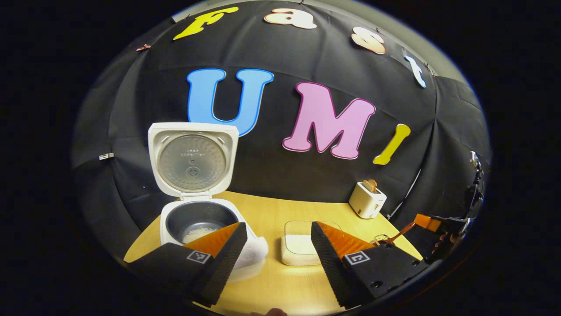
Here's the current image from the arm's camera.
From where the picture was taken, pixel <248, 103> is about 444 mm away.
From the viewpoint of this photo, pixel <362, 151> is 572 mm away.
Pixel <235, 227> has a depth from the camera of 128 mm.
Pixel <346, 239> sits 93 mm from the camera.
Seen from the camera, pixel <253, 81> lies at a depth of 404 mm.
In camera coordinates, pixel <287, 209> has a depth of 660 mm.
